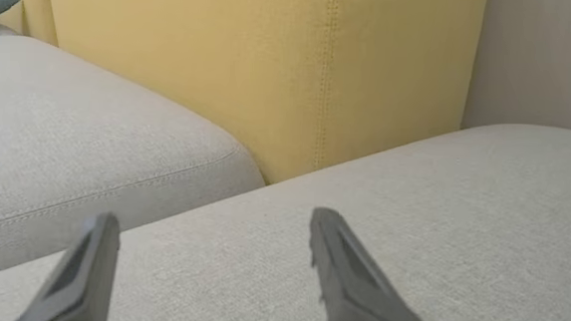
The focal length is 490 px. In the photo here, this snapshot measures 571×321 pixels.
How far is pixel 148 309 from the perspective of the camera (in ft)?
0.821

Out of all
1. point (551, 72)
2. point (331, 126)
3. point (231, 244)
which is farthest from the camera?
point (551, 72)

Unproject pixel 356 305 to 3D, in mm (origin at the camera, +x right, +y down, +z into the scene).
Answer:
(11, 23, 80)

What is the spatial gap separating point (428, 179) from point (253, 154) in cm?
30.4

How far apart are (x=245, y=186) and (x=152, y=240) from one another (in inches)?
11.03

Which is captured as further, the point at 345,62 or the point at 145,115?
the point at 145,115

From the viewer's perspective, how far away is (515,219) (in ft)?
1.168

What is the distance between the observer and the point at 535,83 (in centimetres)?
70.6

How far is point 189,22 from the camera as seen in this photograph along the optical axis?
0.743m

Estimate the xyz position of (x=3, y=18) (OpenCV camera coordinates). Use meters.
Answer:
(-0.988, -0.505, 1.600)

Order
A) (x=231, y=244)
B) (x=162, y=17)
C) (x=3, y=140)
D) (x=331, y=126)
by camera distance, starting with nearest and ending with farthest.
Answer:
1. (x=231, y=244)
2. (x=3, y=140)
3. (x=331, y=126)
4. (x=162, y=17)

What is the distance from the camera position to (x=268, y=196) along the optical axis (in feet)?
1.306

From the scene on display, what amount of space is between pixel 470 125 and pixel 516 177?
36.8 cm

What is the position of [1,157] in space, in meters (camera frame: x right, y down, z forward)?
(-0.305, -0.005, 0.485)

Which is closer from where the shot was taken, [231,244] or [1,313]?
[1,313]

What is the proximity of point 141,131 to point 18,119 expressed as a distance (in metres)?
0.159

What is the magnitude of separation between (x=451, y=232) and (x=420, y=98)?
360 mm

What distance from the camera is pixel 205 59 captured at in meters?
0.724

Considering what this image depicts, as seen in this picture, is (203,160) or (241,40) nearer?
(203,160)

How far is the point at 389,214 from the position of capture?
358 mm

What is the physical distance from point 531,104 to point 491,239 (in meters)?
0.454

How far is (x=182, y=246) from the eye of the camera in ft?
1.032

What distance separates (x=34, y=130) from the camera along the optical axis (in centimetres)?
54.4
